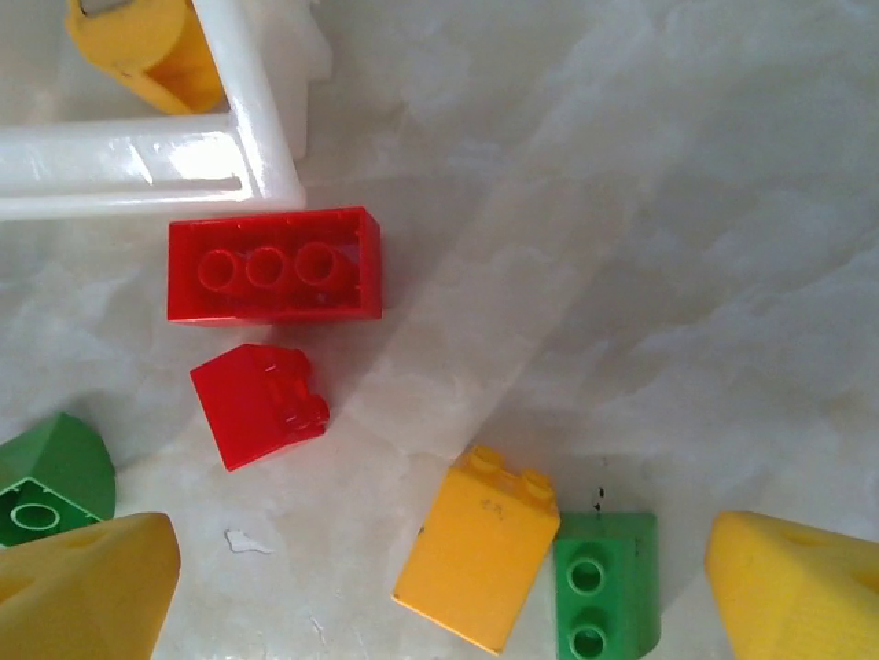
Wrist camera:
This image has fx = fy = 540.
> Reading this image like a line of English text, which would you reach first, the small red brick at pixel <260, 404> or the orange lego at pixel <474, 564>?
the small red brick
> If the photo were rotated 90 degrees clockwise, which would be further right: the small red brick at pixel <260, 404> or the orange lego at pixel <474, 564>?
the small red brick
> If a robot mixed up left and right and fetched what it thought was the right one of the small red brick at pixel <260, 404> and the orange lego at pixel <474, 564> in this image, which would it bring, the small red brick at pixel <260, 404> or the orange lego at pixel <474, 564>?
the small red brick
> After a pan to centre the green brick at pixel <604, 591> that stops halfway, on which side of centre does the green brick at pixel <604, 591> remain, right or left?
right
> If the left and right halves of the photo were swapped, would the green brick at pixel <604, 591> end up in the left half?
yes
